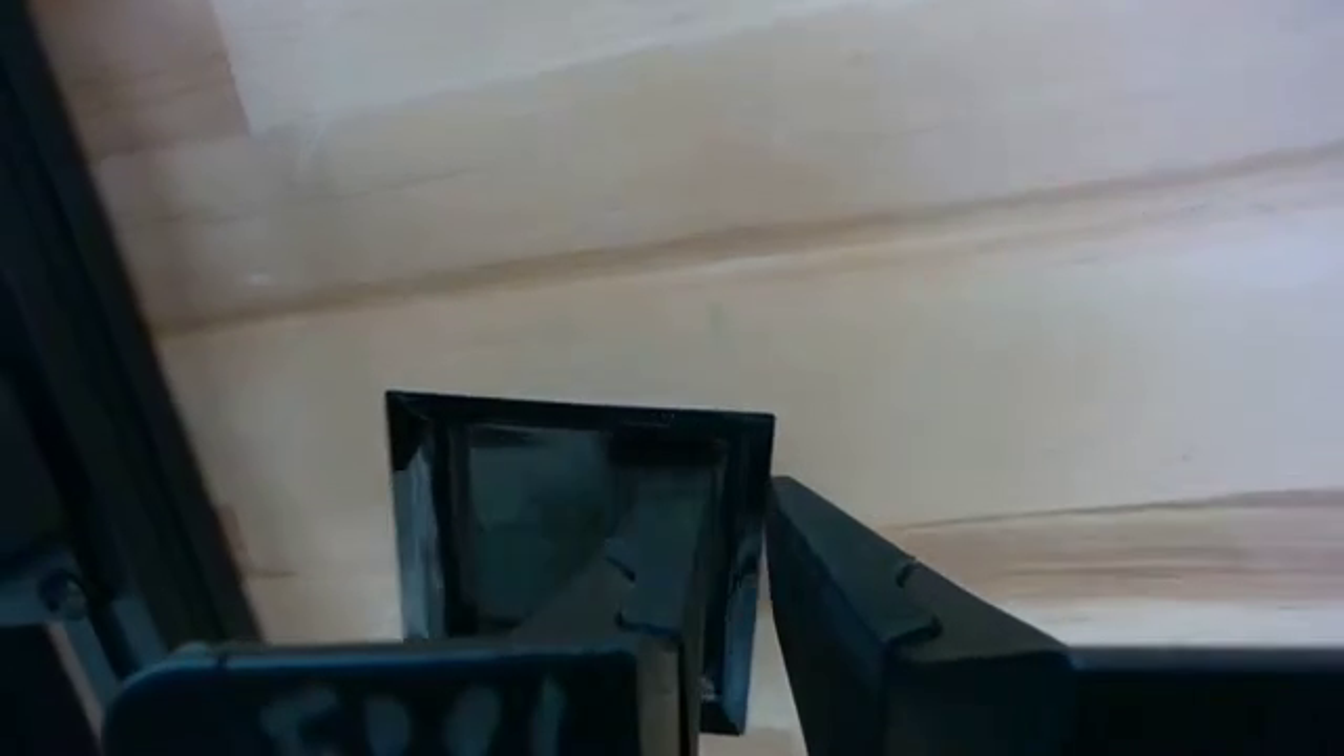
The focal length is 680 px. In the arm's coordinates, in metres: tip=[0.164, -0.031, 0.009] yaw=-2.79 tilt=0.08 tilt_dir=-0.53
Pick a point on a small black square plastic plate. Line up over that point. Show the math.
Small black square plastic plate: pixel (515, 471)
Where the gripper would land: (740, 494)
Offset right in the image ≈ -0.039 m
Offset up in the image ≈ 0.001 m
Image right, in the arm's axes = (cos(yaw), sin(yaw)) = (cos(-2.79), sin(-2.79)) = (-0.939, -0.344)
Image up, in the arm's axes = (-sin(yaw), cos(yaw)) = (0.344, -0.939)
Move = offset right × image right + offset up × image up = -0.039 × (-0.939, -0.344) + 0.001 × (0.344, -0.939) = (0.037, 0.012) m
Goal = tip + move = (0.164, -0.031) + (0.037, 0.012) = (0.201, -0.019) m
Length of the move = √(0.037² + 0.012²) = 0.039 m
Lined up to begin with (within 0.02 m)? 0.039 ≥ 0.02, so no
